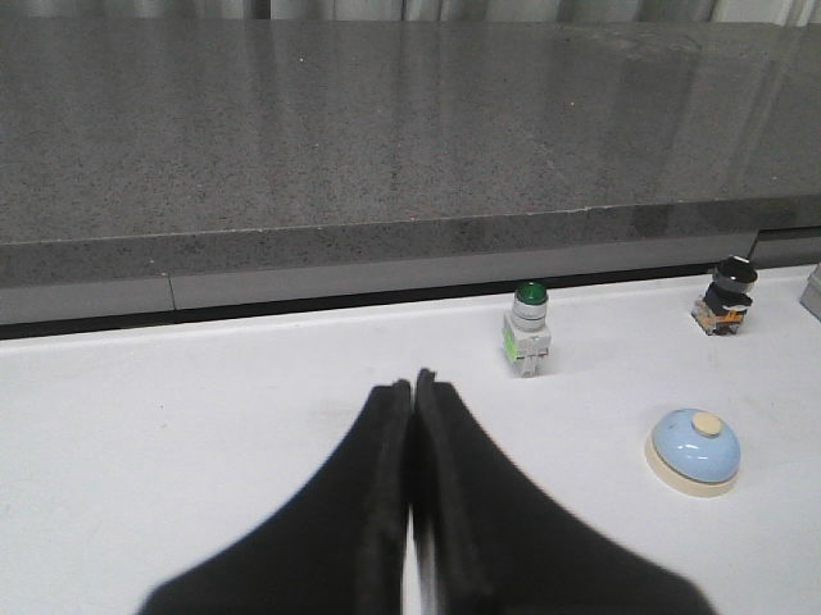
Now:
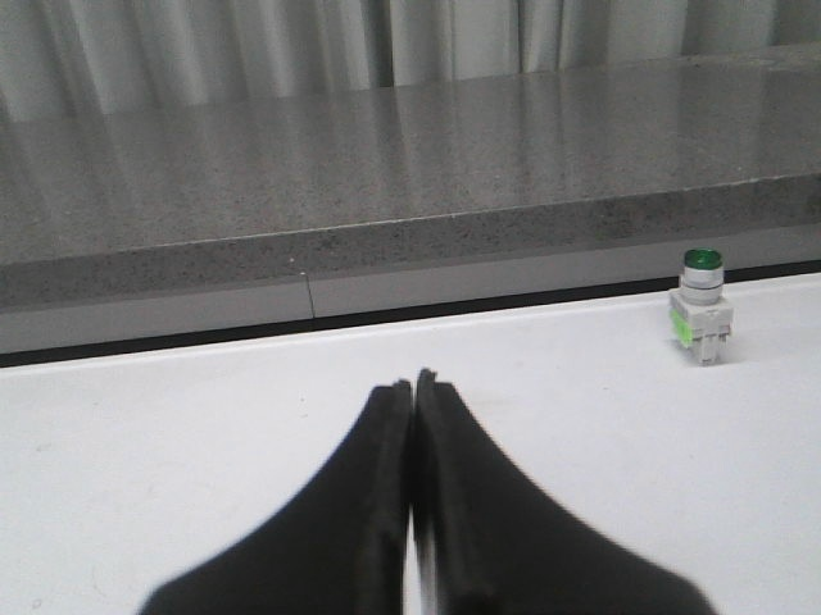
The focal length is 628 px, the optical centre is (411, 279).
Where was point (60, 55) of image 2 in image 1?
out of view
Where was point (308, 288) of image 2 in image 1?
[169, 283]
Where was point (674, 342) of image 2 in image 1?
[503, 352]
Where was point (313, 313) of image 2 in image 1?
[174, 305]
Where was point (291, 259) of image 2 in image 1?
[151, 261]
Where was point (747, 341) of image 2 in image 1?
[563, 353]
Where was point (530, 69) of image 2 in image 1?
[412, 16]
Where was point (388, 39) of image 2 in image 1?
out of view
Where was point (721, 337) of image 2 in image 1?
[540, 356]
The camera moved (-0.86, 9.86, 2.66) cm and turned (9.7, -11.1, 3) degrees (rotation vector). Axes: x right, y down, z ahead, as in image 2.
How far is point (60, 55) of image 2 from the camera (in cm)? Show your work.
Match in image 1: out of view, so can't triangulate
Depth ≈ 104.5 cm
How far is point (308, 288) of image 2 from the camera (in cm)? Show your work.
Match in image 1: (169, 283)
Lens distortion: small
With the camera's turn undone = (169, 283) rotated by (-9.7, 11.1, -3) degrees = (301, 397)
Shift in y = 397 − 288 = 109 px
Pixels from centre = 397 − 279 = 118 px
Depth = (focal length × move down − pixels from centre × move ahead) / shift = (628 × 9.86 − 118 × 2.66) / 109 = (6192.08 − 313.88) / 109 = 5878.2 / 109 = 53.9 cm
